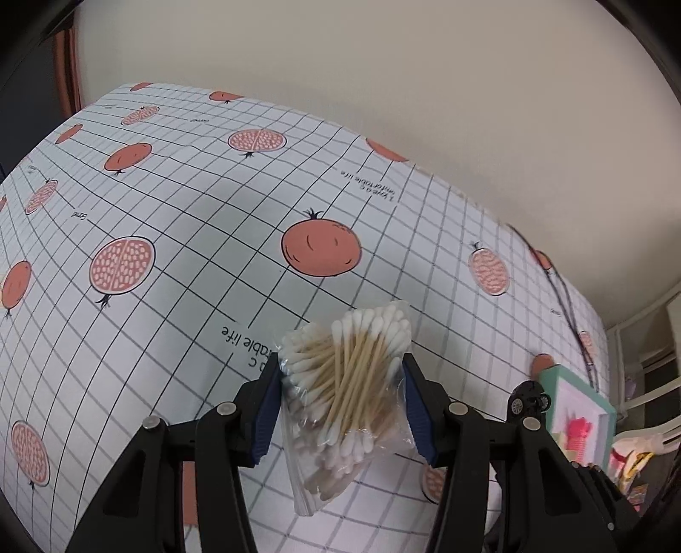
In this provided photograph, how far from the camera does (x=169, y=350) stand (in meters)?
0.152

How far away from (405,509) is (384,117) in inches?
18.57

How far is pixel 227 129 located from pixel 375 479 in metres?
0.411

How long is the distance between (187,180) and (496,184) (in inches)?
16.76

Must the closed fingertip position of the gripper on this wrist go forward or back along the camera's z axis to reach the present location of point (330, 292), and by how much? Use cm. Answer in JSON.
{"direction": "forward", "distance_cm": 7.4}

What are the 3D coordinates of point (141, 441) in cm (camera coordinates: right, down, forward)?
(-5.9, 4.4, 5.2)

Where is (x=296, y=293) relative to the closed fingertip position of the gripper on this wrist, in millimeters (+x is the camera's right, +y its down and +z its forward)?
(-33, -34, 66)

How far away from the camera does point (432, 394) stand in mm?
85

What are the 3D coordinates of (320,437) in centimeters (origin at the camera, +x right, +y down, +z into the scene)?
(-0.8, 5.9, 9.6)

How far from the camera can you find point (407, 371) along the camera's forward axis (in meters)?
0.102

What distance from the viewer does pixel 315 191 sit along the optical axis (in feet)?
0.831

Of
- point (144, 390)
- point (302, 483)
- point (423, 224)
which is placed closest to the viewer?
point (302, 483)

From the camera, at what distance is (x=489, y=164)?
31.7 cm

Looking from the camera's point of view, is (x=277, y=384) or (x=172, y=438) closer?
(x=172, y=438)

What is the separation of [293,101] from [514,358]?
496 millimetres

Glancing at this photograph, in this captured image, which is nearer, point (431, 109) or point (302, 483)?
point (302, 483)

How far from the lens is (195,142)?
25.1cm

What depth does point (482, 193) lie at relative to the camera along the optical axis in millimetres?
359

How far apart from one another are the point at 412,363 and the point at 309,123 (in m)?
0.349

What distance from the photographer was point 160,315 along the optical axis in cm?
16.0

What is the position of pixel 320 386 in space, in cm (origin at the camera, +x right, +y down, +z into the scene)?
(-0.8, 3.9, 10.4)

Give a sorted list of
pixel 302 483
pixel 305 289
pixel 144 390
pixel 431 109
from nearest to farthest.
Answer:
pixel 302 483, pixel 144 390, pixel 305 289, pixel 431 109

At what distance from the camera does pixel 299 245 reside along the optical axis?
0.218m

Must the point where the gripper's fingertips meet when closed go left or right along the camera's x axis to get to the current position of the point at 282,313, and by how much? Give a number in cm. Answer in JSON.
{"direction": "left", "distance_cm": 4.1}

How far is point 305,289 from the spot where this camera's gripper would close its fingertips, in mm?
83

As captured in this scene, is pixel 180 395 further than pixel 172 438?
Yes

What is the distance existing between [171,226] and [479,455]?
0.255m
